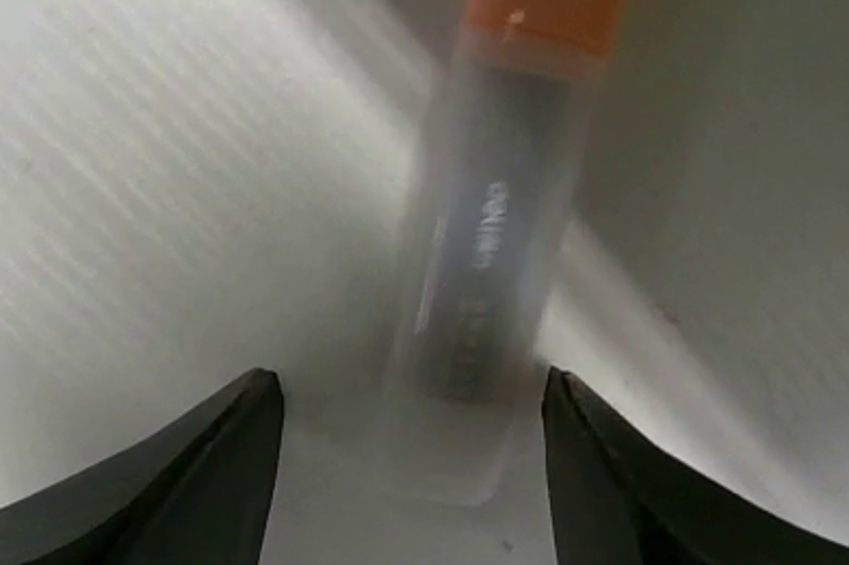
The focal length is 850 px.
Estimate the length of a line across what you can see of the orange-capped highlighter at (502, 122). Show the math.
Physical span ≈ 2.5 cm
Edges: (435, 106), (582, 143)
Apparent span = √((582 − 435)² + (143 − 106)²) = 152 px
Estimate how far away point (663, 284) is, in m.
0.15
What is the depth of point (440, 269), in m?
0.15
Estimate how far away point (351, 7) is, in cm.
13.7
